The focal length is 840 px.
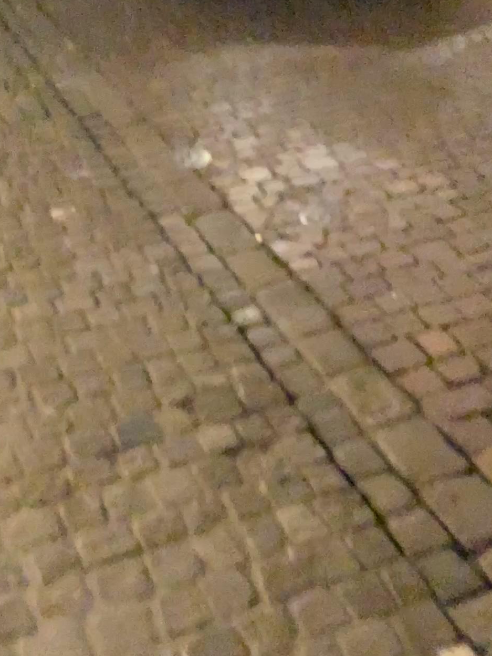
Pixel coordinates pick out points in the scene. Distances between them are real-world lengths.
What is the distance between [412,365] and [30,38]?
363 cm

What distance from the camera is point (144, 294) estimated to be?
2.42 metres

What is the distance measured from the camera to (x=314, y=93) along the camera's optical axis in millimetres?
3877

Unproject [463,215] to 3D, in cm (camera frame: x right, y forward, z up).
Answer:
(71, 278, 37)

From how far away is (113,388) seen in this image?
203 cm

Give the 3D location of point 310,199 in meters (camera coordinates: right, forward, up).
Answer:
(0.22, 2.93, 0.44)

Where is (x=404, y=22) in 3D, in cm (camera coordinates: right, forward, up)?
(91, 490, 174)

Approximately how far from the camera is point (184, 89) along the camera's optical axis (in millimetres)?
3982

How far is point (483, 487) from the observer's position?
1747mm

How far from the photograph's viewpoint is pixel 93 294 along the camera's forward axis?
2424mm

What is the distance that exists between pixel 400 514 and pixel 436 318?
744 millimetres

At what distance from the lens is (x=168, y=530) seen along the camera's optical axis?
1.64 metres

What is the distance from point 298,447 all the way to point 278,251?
915 mm

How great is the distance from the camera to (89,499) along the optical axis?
172 centimetres

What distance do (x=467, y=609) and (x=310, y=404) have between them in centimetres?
65

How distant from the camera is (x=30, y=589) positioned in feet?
4.98

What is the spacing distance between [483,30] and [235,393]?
3.53 metres
